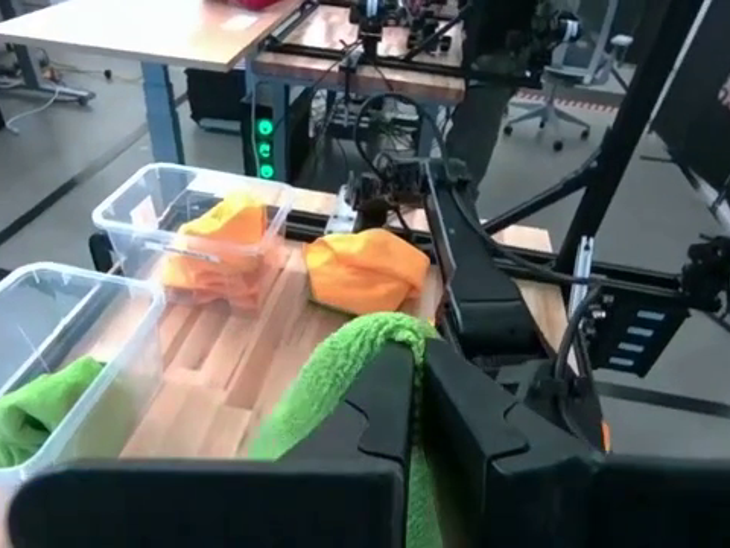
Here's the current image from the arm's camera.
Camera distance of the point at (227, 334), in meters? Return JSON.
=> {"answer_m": 0.742}
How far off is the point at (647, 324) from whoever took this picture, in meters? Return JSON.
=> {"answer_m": 0.909}
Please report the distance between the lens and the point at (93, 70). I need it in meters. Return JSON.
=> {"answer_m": 3.743}
